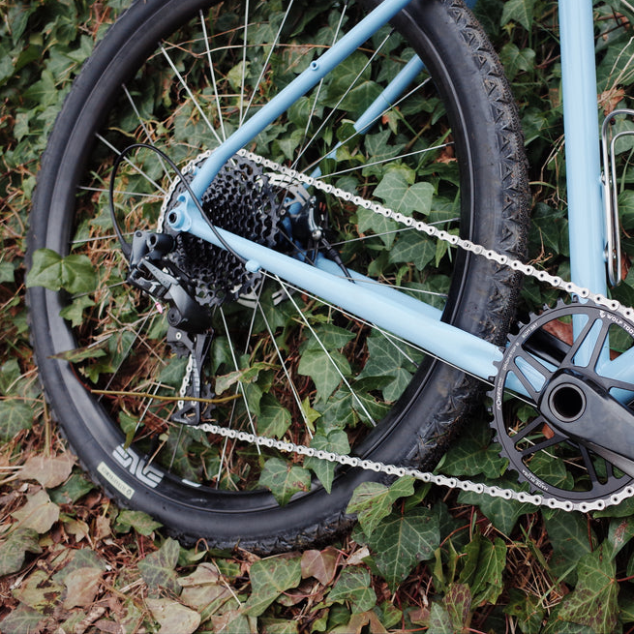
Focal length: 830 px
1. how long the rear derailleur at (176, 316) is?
0.185 meters
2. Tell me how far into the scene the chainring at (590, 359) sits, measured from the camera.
0.624 meters
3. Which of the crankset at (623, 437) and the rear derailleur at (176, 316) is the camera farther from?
the rear derailleur
